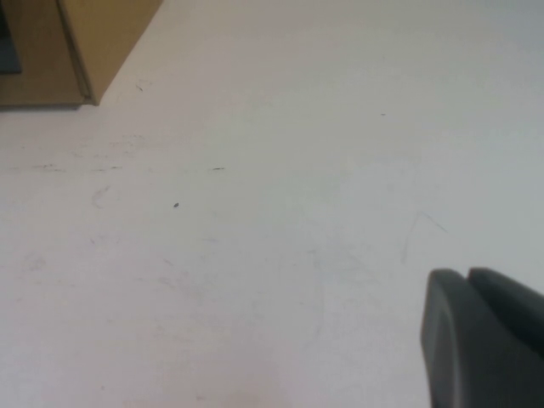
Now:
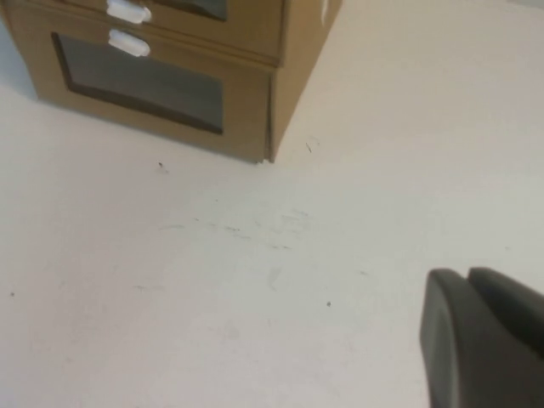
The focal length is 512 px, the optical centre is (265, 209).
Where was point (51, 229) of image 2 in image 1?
out of view
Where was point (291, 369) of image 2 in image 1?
[128, 279]
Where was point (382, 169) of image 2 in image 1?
[227, 88]
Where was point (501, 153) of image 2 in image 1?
[353, 56]
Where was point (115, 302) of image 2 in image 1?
out of view
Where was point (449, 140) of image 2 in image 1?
[296, 57]
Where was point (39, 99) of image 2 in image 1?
out of view
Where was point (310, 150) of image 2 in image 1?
[142, 90]
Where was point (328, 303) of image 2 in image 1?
[176, 205]
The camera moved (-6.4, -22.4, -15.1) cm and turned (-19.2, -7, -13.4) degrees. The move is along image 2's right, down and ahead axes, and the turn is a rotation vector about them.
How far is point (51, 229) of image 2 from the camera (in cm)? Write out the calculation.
Match in image 1: out of view, so can't triangulate
Depth ≈ 53.7 cm
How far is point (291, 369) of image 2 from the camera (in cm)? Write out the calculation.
Match in image 1: (128, 279)
Lens distortion: small
Without the rotation = (128, 279) rotated by (19.2, 7, 13.4) degrees = (199, 81)
Disparity in y = 81 - 369 = -288 px
Pixels from centre = 81 - 209 = -128 px
Depth = (focal length * move down - pixels from centre * move ahead) / disparity = (512 * (-22.4) - (-128) * (-15.1)) / (-288) = (-11468.8 - 1932.8) / (-288) = -13401.6 / (-288) = 46.5 cm
